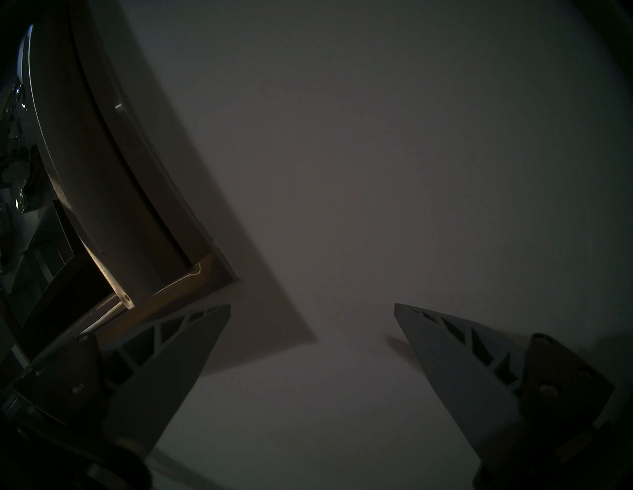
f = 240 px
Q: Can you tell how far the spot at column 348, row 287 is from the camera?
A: 16.8 cm
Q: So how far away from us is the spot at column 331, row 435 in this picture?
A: 22.4 cm
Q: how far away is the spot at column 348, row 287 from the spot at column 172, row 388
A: 12.3 cm
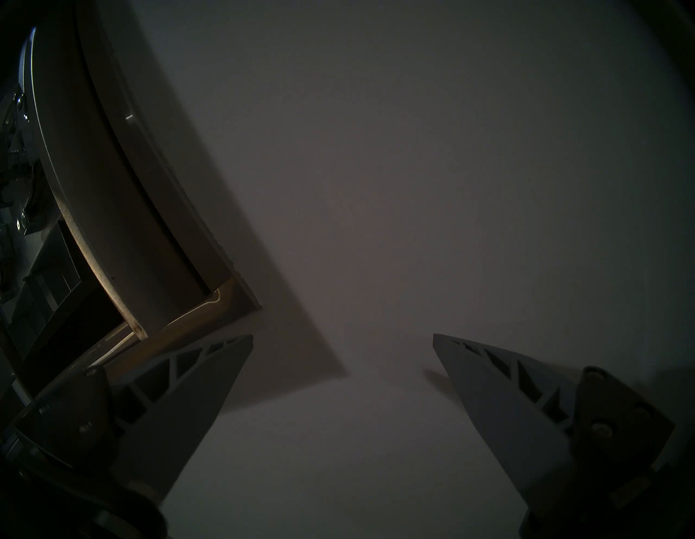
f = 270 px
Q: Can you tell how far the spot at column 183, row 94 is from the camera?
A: 13.4 cm
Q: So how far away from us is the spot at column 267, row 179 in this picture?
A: 14.7 cm
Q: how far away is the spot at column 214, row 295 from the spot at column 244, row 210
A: 6.0 cm
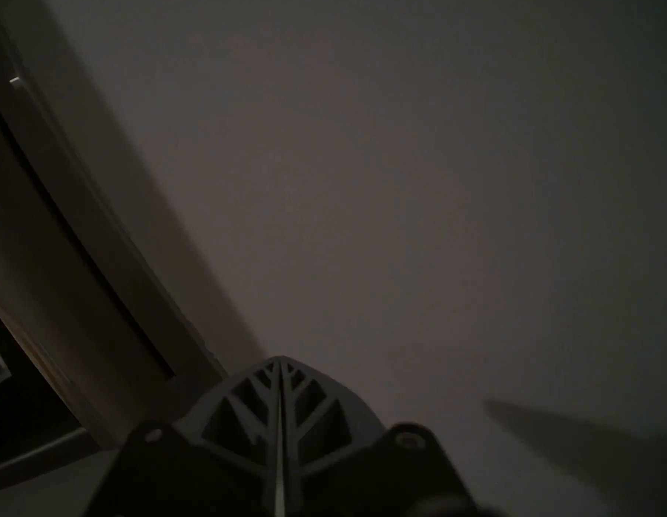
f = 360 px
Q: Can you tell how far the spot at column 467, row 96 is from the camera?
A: 15.2 cm
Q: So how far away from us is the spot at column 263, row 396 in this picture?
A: 9.5 cm
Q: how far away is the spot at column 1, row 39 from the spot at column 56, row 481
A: 28.5 cm
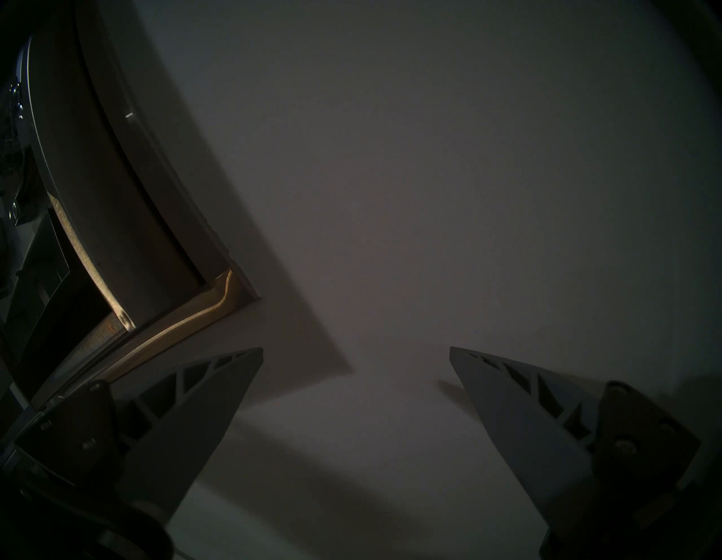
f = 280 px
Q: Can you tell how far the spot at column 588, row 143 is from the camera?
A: 12.0 cm
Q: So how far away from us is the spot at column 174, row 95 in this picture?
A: 12.9 cm
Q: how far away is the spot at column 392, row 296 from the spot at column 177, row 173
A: 14.3 cm
